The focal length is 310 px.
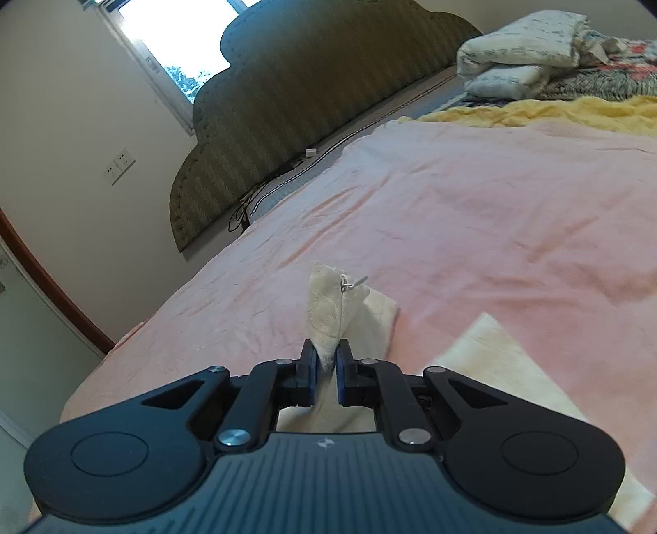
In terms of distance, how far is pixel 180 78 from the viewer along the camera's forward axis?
1127 mm

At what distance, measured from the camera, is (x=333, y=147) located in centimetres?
108.6

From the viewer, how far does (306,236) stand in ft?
1.485

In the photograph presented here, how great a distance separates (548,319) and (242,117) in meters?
1.383

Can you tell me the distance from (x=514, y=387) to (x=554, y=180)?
208 mm

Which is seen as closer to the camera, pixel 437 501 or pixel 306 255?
pixel 437 501

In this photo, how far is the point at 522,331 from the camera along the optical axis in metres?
0.156

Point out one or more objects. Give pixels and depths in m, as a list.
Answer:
- yellow blanket (554, 110): 0.328 m

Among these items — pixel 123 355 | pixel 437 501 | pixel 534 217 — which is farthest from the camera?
pixel 123 355

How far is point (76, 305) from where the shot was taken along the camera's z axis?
130.7cm

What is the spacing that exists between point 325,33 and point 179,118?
800mm

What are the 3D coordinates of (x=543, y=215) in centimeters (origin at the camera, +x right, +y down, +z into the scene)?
(17.7, -5.0, 20.3)

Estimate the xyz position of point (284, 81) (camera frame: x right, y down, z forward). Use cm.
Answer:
(-18.9, -88.5, 118.5)

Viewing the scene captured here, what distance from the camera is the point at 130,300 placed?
4.606 ft

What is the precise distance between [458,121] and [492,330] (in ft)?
1.496

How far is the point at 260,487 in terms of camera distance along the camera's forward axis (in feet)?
0.144

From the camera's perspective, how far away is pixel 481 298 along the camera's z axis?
0.636 feet

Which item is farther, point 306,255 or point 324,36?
point 324,36
